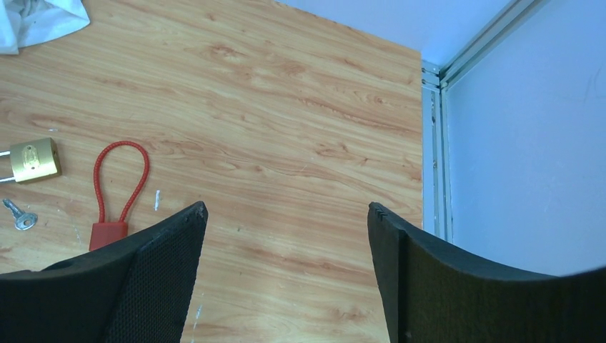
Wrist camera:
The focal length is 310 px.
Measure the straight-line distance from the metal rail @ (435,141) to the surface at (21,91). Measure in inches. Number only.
25.1
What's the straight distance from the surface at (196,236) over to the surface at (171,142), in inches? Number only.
12.4
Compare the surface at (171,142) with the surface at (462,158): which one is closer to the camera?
surface at (171,142)
